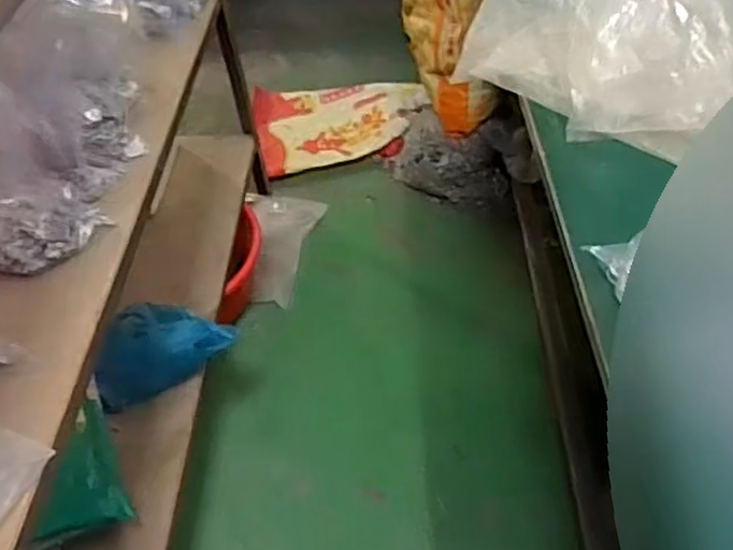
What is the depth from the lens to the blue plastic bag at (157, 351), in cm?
122.9
